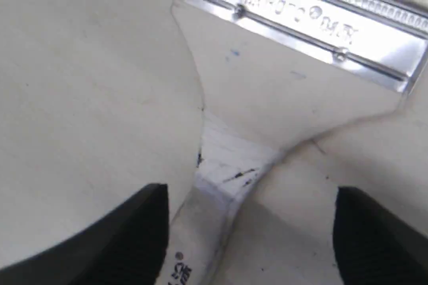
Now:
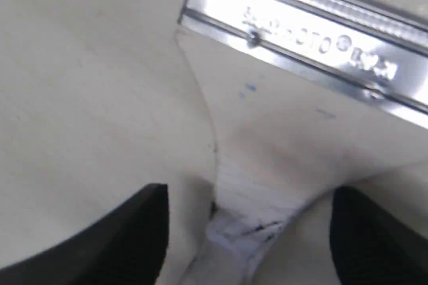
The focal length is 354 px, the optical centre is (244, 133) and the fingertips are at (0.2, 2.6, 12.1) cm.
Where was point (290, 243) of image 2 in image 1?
[264, 188]
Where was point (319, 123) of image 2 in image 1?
[292, 84]
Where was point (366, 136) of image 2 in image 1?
[332, 93]
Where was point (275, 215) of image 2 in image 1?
[252, 164]
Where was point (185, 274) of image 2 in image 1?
[175, 217]
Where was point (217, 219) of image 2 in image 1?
[203, 168]
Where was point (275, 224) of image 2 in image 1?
[252, 171]
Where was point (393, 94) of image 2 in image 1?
[355, 56]
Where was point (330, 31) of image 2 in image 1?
[304, 3]
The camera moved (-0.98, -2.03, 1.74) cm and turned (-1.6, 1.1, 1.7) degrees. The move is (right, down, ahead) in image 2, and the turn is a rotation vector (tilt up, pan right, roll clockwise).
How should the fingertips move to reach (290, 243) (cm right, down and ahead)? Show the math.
In image 1: (264, 188)
Lens distortion: small
Corrected for the turn = (264, 188) rotated by (1.6, -1.1, -1.7) degrees = (259, 177)
Shift in y = 177 - 243 = -66 px
Pixels from centre = 177 - 133 = 44 px
Depth = (focal length * move down - pixels from centre * move ahead) / shift = (354 * (-2.03) - 44 * 1.74) / (-66) = (-718.62 - 76.56) / (-66) = -795.18 / (-66) = 12.0 cm
Right of the camera = (x - centre x) * depth / focal length = (290 - 244) * 12.0 / 354 = 1.6 cm
Down from the camera = (y - centre y) * depth / focal length = (243 - 133) * 12.0 / 354 = 3.7 cm
Offset = (right, down, depth) - fingertips = (1.6, 3.7, 12.0) - (0.2, 2.6, 12.1) = (1.4, 1.1, -0.1) cm
Between the fingers? yes
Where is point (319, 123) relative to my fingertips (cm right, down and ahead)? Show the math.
In image 1: (292, 84)
Lens distortion: small
Corrected for the turn = (292, 84) rotated by (1.6, -1.1, -1.7) degrees = (284, 73)
Shift in y = 73 - 123 = -50 px
Pixels from centre = 73 - 133 = -60 px
Depth = (focal length * move down - pixels from centre * move ahead) / shift = (354 * (-2.03) - (-60) * 1.74) / (-50) = (-718.62 - (-104.4)) / (-50) = -614.22 / (-50) = 12.3 cm
Right of the camera = (x - centre x) * depth / focal length = (319 - 244) * 12.3 / 354 = 2.6 cm
Down from the camera = (y - centre y) * depth / focal length = (123 - 133) * 12.3 / 354 = -0.3 cm
Offset = (right, down, depth) - fingertips = (2.6, -0.3, 12.3) - (0.2, 2.6, 12.1) = (2.4, -2.9, 0.2) cm
Between the fingers? no
